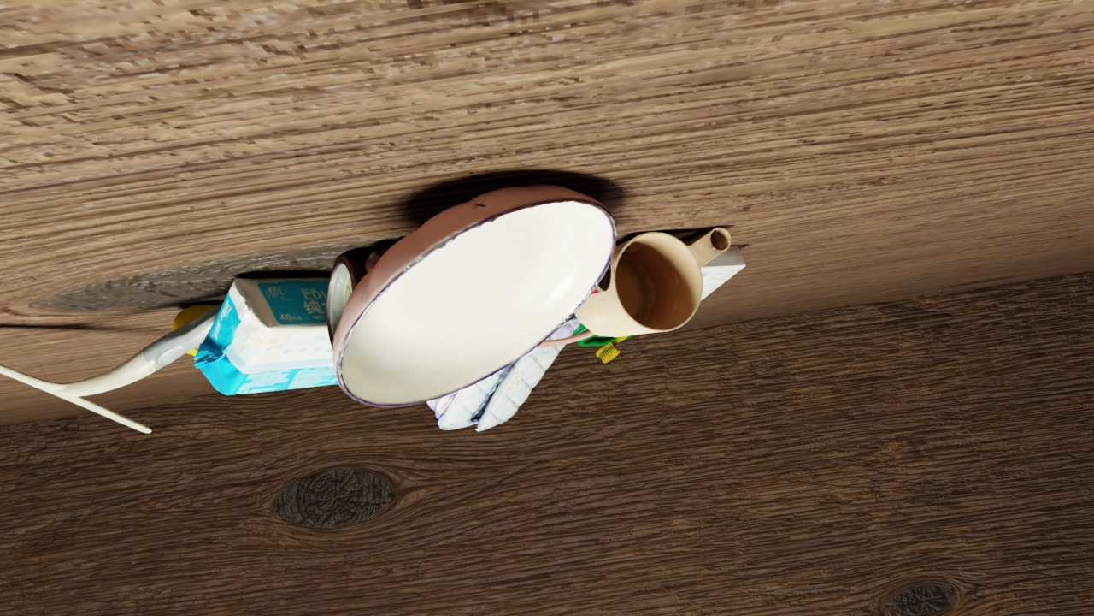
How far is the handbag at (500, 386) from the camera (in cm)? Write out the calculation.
Edge pixels: (433, 411), (580, 325)
True size ≈ 19.2 cm
Size in the image = √((580 - 433)² + (411 - 325)²) = 170 px
Focal length ≈ 780 px
Distance from the camera = focal length · true size / size in the image = 780 · 19.2 / 170 = 88.1 cm
